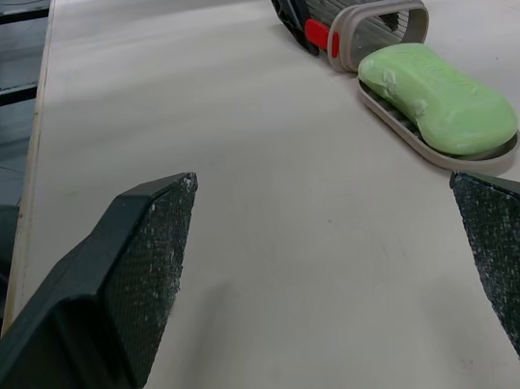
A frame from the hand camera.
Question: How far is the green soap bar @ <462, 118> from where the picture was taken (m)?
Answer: approximately 0.171 meters

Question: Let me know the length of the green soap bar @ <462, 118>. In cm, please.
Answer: approximately 8.3 centimeters

